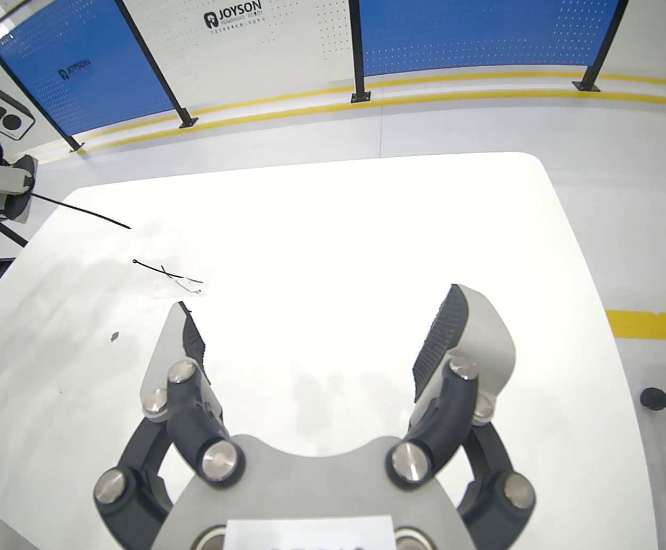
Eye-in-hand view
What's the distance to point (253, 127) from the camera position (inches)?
67.2 inches

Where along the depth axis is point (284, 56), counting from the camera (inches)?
59.4 inches

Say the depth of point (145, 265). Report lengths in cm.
40.1 centimetres

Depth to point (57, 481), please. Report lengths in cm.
25.0 centimetres

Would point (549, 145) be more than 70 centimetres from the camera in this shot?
yes

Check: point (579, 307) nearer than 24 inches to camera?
yes

